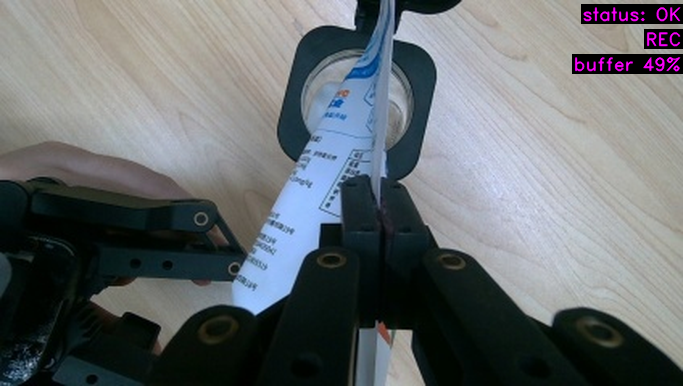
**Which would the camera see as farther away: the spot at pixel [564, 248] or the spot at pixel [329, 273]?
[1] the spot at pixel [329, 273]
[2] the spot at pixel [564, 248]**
[2] the spot at pixel [564, 248]

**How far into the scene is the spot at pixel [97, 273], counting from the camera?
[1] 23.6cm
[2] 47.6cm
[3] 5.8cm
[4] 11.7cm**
[4] 11.7cm

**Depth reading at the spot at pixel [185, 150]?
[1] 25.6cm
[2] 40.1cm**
[1] 25.6cm

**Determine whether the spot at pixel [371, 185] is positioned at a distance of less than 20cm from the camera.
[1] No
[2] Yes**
[2] Yes

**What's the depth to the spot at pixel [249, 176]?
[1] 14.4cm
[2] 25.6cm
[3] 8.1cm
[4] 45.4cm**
[2] 25.6cm

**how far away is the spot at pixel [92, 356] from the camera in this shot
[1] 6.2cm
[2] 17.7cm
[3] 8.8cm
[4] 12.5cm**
[4] 12.5cm

